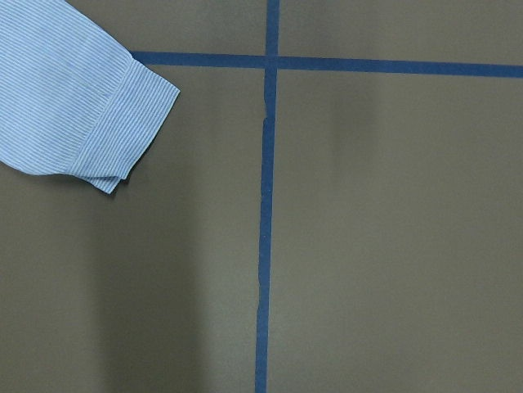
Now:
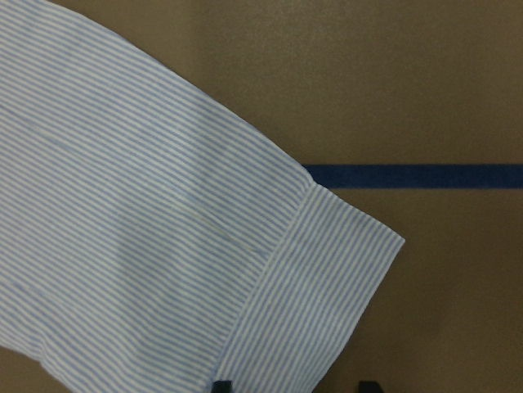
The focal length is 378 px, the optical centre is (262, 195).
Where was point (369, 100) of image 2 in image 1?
[163, 17]
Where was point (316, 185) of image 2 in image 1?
[133, 60]
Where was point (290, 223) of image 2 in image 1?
[121, 79]
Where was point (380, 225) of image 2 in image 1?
[167, 82]
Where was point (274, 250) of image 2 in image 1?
[112, 94]
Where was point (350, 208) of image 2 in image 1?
[151, 73]
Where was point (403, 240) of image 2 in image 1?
[179, 90]
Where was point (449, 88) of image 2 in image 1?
[203, 13]
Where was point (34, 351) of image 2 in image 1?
out of view
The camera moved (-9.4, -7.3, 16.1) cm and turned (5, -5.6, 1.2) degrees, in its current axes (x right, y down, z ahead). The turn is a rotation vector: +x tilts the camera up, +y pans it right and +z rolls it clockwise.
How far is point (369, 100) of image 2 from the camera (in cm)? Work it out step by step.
Same point in image 1: (163, 17)
Lens distortion: small
Without the rotation = (163, 17) rotated by (-5, 5.6, -1.2) degrees = (201, 61)
Disparity in x = 201 - 369 = -168 px
Pixels from centre = 201 - 262 = -61 px
Depth = (focal length * move right - pixels from centre * move ahead) / disparity = (378 * (-9.4) - (-61) * 16.1) / (-168) = (-3553.2 - (-982.1)) / (-168) = -2571.1 / (-168) = 15.3 cm
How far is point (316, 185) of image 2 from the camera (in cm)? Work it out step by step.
Same point in image 1: (133, 60)
Lens distortion: small
Without the rotation = (133, 60) rotated by (-5, 5.6, -1.2) degrees = (174, 102)
Disparity in x = 174 - 316 = -142 px
Pixels from centre = 174 - 262 = -88 px
Depth = (focal length * move right - pixels from centre * move ahead) / disparity = (378 * (-9.4) - (-88) * 16.1) / (-142) = (-3553.2 - (-1416.8)) / (-142) = -2136.4 / (-142) = 15.0 cm
